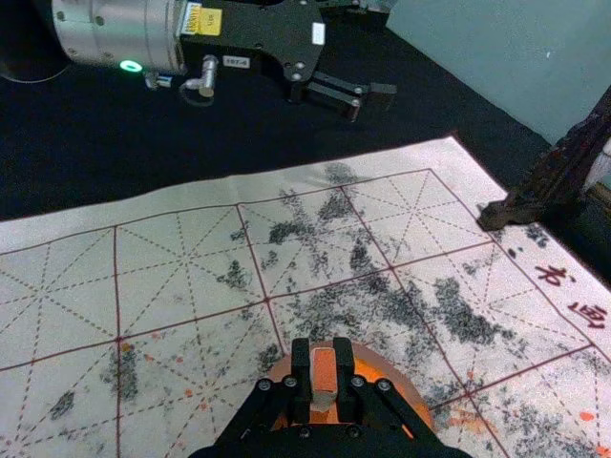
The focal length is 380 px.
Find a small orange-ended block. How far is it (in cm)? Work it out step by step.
Location: (323, 376)
Edges: (323, 347), (325, 411)
Span in pixels = √((325 - 323)² + (411 - 347)²) = 64 px
Real span ≈ 2.5 cm
Depth = focal length · real span / span in pixels = 380 · 2.5 / 64 = 14.8 cm
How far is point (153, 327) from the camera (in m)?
0.246
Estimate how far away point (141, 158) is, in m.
0.360
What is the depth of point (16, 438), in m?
0.200
